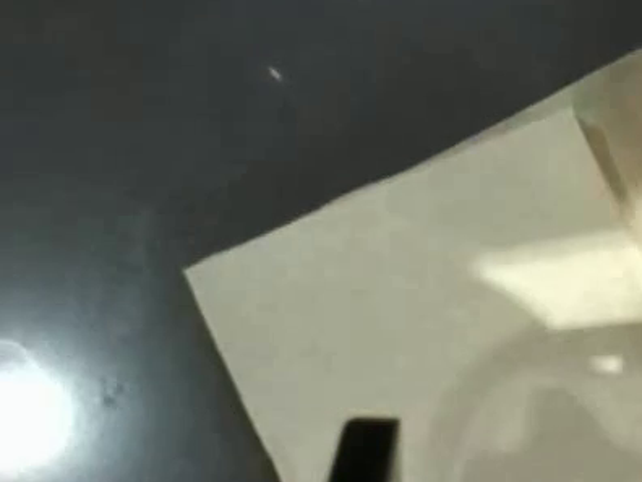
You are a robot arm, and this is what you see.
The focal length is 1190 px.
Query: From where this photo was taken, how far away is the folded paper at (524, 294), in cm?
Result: Approximately 24.1 cm.
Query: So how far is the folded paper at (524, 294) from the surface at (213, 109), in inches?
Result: Approximately 3.2 in.
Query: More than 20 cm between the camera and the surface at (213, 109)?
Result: Yes.
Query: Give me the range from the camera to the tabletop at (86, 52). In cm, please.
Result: Approximately 27.5 cm.
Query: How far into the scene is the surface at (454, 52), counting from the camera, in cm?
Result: Approximately 26.7 cm.
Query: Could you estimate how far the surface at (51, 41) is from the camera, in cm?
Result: Approximately 27.6 cm.
